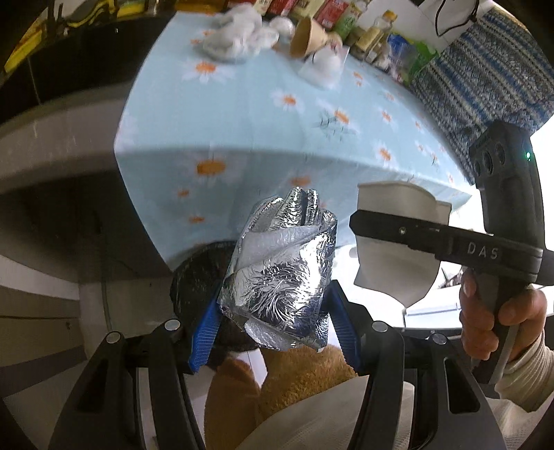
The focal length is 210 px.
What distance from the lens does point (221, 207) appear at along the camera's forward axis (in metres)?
0.265

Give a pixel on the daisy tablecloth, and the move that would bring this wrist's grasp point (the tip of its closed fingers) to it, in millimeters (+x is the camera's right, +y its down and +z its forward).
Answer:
(260, 114), offset (-16, -144, 48)

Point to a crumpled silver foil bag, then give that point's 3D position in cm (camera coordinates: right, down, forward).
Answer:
(280, 273), at (0.1, 1.8, 9.4)

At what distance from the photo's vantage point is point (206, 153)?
6.06 inches

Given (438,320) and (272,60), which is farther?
(438,320)

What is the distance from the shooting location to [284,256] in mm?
95

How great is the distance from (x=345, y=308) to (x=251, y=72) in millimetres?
257

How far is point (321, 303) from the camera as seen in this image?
102 millimetres

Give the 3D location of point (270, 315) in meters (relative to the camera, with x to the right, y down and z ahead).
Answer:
(-0.003, 0.037, 0.089)

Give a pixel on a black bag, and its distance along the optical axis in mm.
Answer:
[197, 273], 482 mm

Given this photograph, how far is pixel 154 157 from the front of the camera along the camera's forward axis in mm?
137

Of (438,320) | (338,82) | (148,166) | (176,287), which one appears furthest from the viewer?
(438,320)

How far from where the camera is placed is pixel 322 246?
0.104 metres

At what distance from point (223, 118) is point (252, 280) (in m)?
0.140

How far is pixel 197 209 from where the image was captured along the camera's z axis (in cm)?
25.3

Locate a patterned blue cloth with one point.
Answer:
[477,80]

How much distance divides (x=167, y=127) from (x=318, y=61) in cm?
23.1

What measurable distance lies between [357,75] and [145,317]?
1.098 metres

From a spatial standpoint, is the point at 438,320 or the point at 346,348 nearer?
the point at 346,348

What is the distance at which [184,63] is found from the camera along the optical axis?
0.168 m

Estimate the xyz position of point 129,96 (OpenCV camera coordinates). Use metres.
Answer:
(-0.134, -0.122, 0.128)
